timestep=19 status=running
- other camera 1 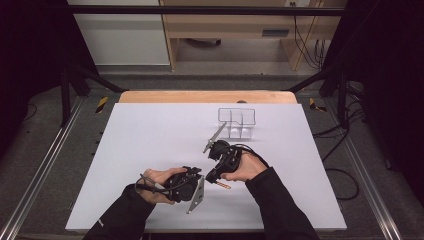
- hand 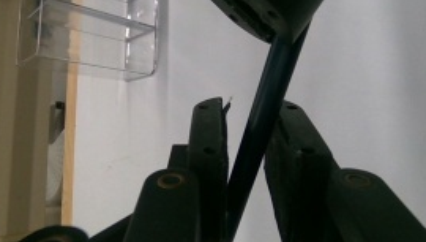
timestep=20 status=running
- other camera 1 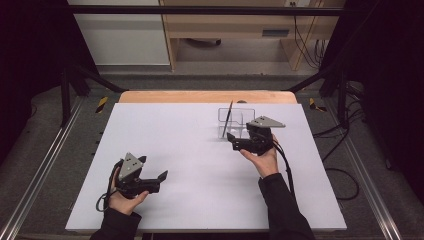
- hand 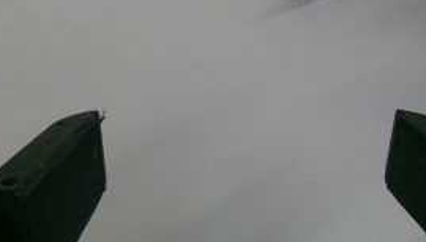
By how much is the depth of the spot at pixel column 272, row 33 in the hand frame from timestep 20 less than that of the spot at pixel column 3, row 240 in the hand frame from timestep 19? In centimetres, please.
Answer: 97.7 cm
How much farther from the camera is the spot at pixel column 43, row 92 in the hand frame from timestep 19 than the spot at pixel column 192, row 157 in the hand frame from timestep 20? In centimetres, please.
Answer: 123.1 cm
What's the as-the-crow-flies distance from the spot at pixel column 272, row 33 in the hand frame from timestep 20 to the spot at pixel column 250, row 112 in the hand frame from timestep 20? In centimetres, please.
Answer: 9.3 cm
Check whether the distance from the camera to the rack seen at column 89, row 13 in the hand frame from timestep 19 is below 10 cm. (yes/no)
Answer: no
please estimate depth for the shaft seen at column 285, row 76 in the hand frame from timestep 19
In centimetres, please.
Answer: 8.2 cm
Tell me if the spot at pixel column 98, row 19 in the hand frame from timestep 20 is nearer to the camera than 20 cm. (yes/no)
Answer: no
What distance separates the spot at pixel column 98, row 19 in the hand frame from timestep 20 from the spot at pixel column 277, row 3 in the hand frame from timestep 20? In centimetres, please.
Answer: 16.5 cm
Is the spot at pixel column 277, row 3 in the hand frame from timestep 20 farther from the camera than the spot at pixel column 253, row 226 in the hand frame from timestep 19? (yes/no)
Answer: yes
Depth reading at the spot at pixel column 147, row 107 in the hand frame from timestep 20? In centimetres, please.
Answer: 23.5 cm
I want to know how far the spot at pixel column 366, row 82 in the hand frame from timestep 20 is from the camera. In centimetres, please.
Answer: 24.8 cm
